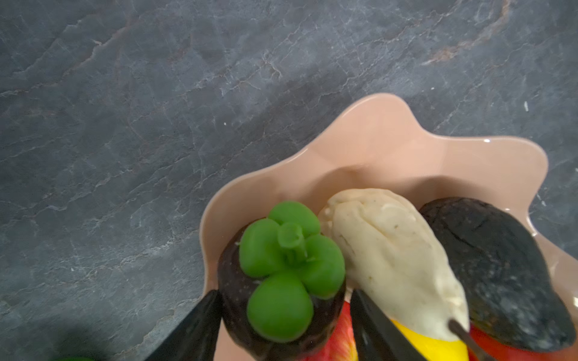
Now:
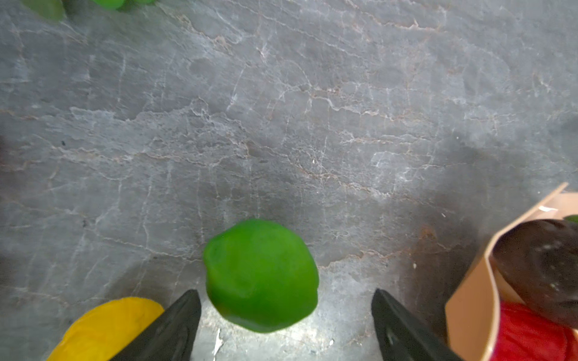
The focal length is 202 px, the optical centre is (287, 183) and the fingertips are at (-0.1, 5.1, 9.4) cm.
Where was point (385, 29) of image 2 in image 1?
[65, 83]
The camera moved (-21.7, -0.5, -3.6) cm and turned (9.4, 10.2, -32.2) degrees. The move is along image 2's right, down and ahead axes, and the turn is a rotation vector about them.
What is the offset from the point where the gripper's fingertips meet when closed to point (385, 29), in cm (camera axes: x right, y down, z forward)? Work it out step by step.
In image 1: (65, 83)
Lens distortion: small
Without the rotation = (65, 83) rotated by (-9.4, -10.2, 32.2) degrees = (99, -12)
Disparity in x = 99 - 385 = -286 px
Pixels from centre = 99 - 287 = -188 px
Depth = (focal length * move right - pixels from centre * move ahead) / disparity = (202 * (-21.7) - (-188) * (-3.6)) / (-286) = (-4383.4 - 676.8) / (-286) = -5060.2 / (-286) = 17.7 cm
Right of the camera: about 8.6 cm
Down from the camera: about -12.7 cm
Offset = (right, down, depth) - fingertips = (8.6, -12.7, 17.7) - (-0.1, 5.1, 9.4) = (8.7, -17.8, 8.3) cm
Between the fingers? no
